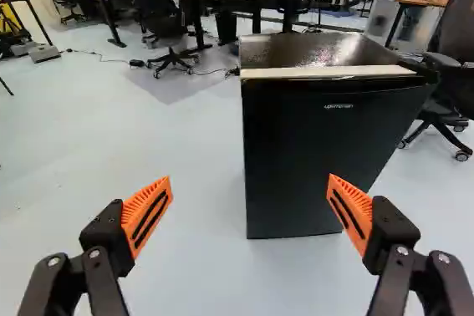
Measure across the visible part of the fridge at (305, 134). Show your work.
True size ≈ 45.7 cm
Edges: (243, 137), (407, 130)
Size in the image = √((407 − 243)² + (137 − 130)²) = 164 px
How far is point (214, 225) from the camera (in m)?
0.988
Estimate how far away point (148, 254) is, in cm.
88.9
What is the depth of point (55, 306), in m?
0.087
